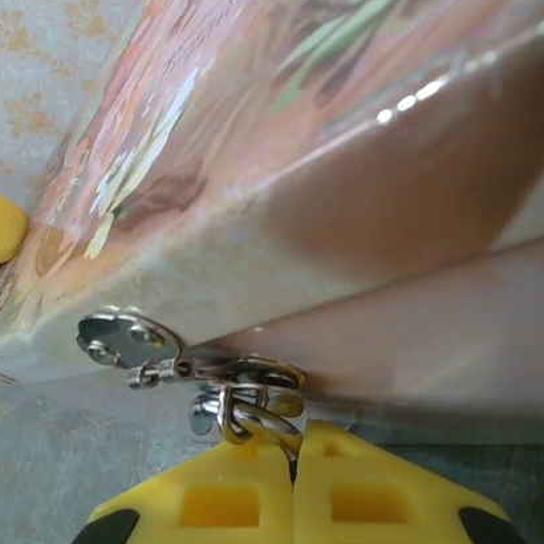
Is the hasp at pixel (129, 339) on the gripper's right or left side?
Left!
